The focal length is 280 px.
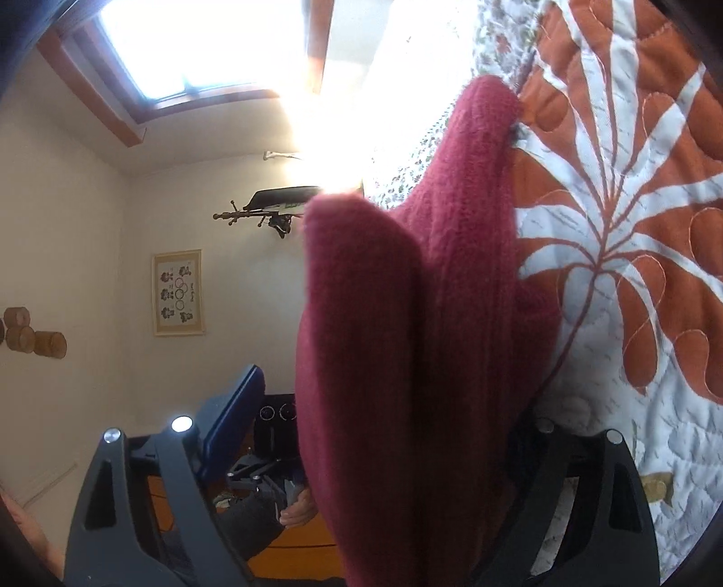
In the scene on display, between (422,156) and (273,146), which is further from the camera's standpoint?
(273,146)

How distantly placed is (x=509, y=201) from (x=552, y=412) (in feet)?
0.22

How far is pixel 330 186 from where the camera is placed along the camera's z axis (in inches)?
102.20

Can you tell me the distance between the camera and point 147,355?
229.6 centimetres

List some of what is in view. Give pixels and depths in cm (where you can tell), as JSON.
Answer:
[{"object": "bedspread", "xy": [633, 271]}, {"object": "cloth", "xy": [362, 339]}, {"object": "wall rack", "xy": [271, 212], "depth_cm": 229.9}]

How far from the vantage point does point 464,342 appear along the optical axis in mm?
68

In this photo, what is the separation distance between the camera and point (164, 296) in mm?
2375

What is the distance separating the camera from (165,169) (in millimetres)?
2323

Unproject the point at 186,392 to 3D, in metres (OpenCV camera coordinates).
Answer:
(-1.888, 1.033, 2.390)

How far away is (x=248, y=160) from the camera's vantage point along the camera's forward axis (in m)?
2.51

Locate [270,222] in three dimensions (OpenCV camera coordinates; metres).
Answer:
(-0.852, -0.664, 2.372)

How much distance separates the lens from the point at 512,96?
0.07 metres

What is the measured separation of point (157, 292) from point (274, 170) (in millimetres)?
1795

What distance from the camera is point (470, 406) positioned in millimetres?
67

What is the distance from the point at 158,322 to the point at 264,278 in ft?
4.32

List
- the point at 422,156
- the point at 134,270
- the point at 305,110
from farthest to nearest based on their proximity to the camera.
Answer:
the point at 134,270 > the point at 305,110 > the point at 422,156

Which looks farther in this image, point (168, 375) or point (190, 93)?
point (168, 375)

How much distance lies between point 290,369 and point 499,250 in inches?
109.35
